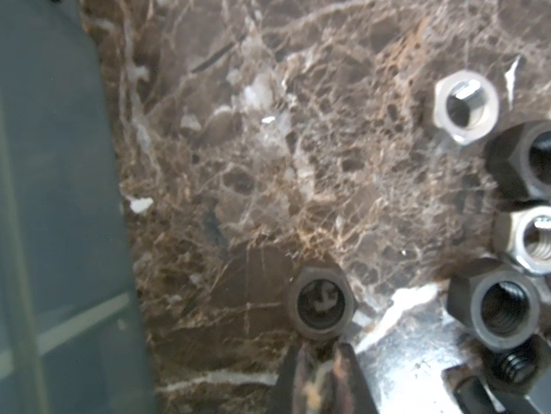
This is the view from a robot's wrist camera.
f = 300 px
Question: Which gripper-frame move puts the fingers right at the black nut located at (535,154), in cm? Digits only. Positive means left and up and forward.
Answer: [-7.5, 5.3, 3.5]

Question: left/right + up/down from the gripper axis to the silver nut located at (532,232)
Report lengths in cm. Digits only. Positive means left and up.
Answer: [-7.4, 3.0]

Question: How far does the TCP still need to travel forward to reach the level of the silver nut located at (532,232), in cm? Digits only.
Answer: 2.4

